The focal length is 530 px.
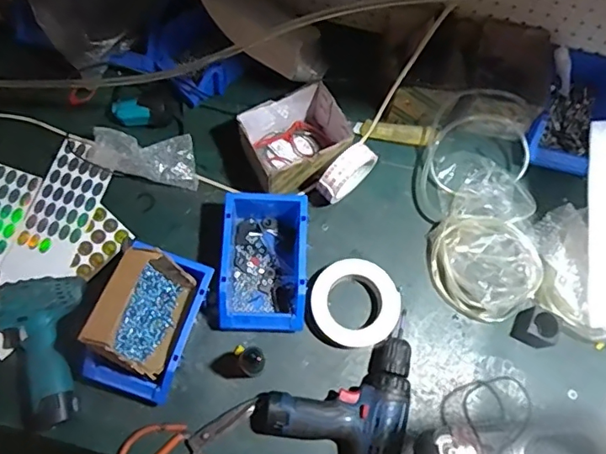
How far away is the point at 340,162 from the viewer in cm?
73.5

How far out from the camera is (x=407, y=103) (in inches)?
32.81

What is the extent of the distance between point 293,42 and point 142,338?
1.529 feet

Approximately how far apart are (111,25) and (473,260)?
25.38 inches

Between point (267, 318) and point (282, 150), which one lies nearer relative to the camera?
point (267, 318)

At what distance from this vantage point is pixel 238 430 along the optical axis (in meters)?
0.703

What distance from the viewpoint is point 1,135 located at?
79.7 cm

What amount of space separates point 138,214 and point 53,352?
22.7 cm

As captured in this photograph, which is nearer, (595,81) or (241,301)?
(241,301)

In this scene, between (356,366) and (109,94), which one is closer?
(356,366)

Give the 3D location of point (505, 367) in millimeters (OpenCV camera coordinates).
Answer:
(282, 197, 749)

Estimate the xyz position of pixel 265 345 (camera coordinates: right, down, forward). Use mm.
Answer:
(-53, 166, 743)

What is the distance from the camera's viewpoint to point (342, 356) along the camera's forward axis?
2.436ft

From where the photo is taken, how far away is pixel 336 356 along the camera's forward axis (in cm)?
74.3

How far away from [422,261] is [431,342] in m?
0.118

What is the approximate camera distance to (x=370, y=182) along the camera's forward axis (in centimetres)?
84.0

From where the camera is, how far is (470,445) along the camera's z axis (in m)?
0.679

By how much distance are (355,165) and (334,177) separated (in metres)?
0.034

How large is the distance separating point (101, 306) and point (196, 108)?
0.361 meters

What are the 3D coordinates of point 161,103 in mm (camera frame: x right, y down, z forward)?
(-219, -191, 812)

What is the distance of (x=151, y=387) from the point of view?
0.666 metres
